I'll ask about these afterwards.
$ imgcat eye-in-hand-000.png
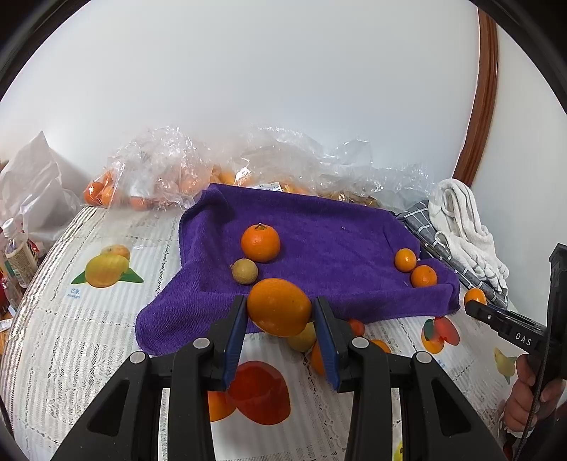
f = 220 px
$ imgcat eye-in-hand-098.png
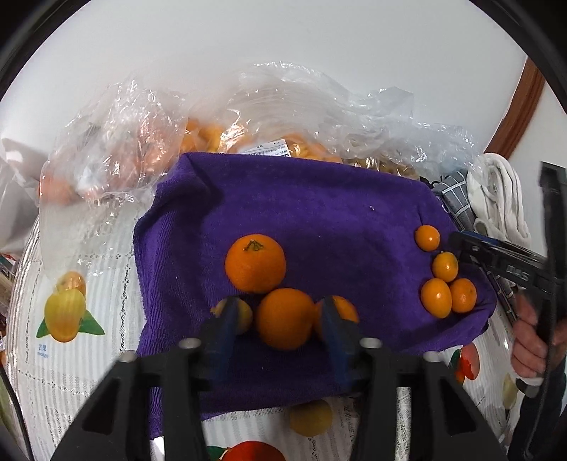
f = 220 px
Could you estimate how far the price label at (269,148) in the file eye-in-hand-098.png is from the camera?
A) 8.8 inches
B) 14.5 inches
A
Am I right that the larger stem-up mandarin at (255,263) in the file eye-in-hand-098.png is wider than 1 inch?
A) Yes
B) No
A
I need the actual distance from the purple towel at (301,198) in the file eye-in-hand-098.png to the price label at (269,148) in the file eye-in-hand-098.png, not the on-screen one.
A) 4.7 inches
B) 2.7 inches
B
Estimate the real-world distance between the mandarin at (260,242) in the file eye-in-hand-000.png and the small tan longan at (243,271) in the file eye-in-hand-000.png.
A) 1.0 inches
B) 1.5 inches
B
